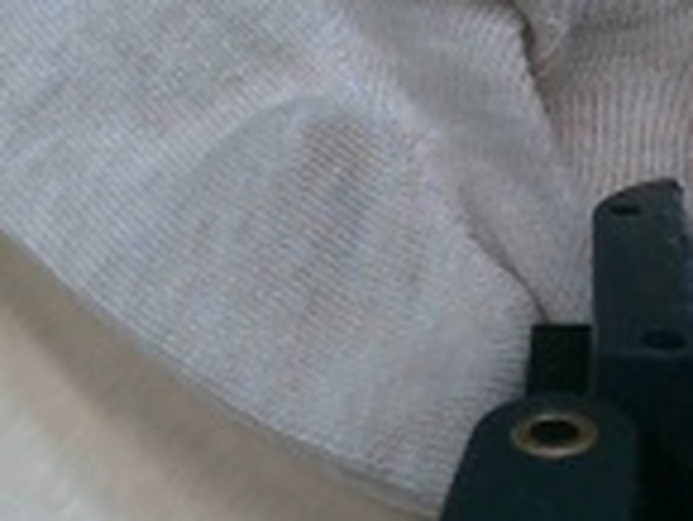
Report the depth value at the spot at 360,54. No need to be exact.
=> 12cm
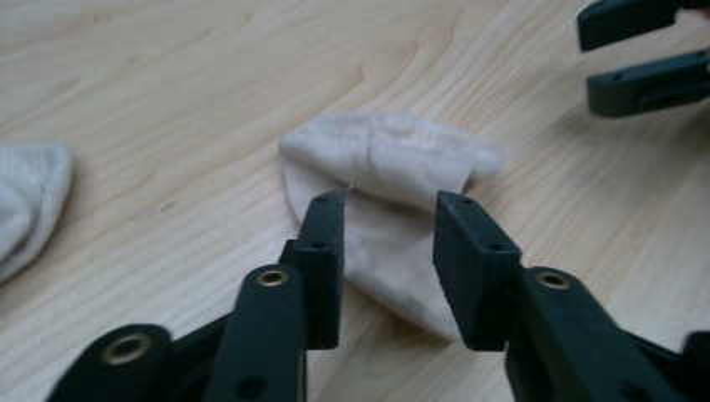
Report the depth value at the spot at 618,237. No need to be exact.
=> 16cm
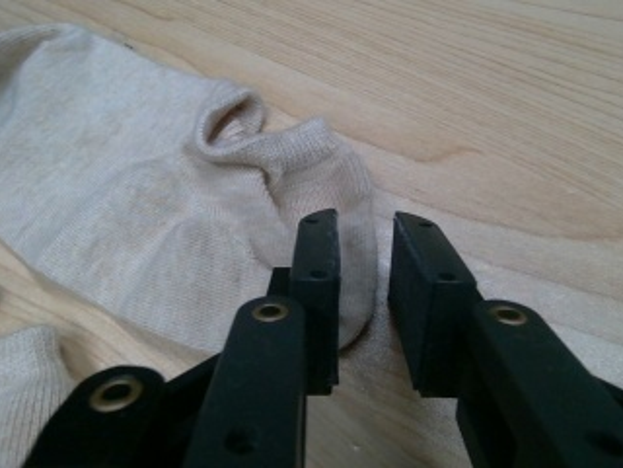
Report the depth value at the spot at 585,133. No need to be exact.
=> 13cm
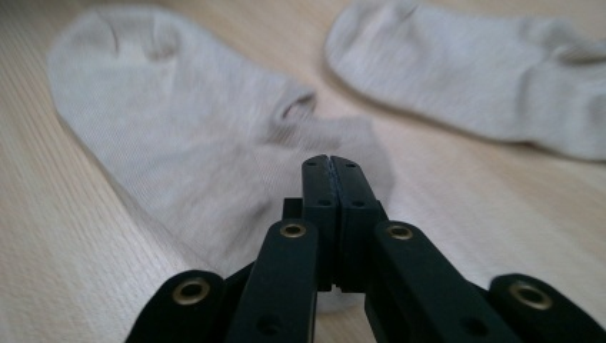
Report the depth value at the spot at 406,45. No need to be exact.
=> 16cm
